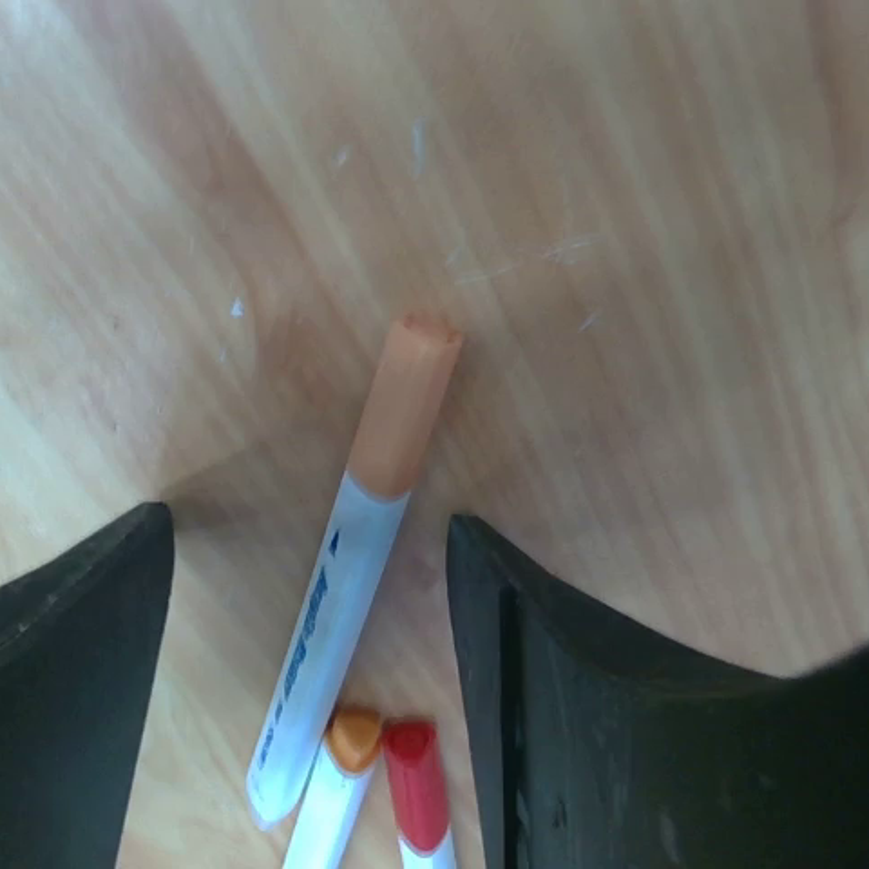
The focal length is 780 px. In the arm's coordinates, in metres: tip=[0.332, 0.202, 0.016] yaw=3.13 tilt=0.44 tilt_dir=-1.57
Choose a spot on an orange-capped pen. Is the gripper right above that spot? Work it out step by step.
Orange-capped pen: pixel (361, 525)
Where the gripper would land: (307, 518)
Error right in the picture ≈ 0.011 m
Error up in the picture ≈ 0.004 m
Picture right, in the arm's axes = (cos(yaw), sin(yaw)) = (cos(3.13), sin(3.13)) = (-1.000, 0.012)
Picture up, in the arm's axes = (-sin(yaw), cos(yaw)) = (-0.012, -1.000)
Move = error right × picture right + error up × picture up = 0.011 × (-1.000, 0.012) + 0.004 × (-0.012, -1.000) = (-0.011, -0.004) m
New position = tip + move = (0.332, 0.202) + (-0.011, -0.004) = (0.321, 0.198) m
Distance to move = √((-0.011)² + (-0.004)²) = 0.012 m
Lined up (within 0.02 m)? 0.012 < 0.02, so yes
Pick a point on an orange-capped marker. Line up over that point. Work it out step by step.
Orange-capped marker: pixel (384, 455)
Where the gripper would land: (307, 518)
Error right in the picture ≈ 0.015 m
Error up in the picture ≈ 0.017 m
Picture right, in the arm's axes = (cos(yaw), sin(yaw)) = (cos(3.13), sin(3.13)) = (-1.000, 0.012)
Picture up, in the arm's axes = (-sin(yaw), cos(yaw)) = (-0.012, -1.000)
Move = error right × picture right + error up × picture up = 0.015 × (-1.000, 0.012) + 0.017 × (-0.012, -1.000) = (-0.015, -0.017) m
New position = tip + move = (0.332, 0.202) + (-0.015, -0.017) = (0.317, 0.185) m
Distance to move = √((-0.015)² + (-0.017)²) = 0.023 m
Lined up to begin with (within 0.02 m)? 0.023 ≥ 0.02, so no
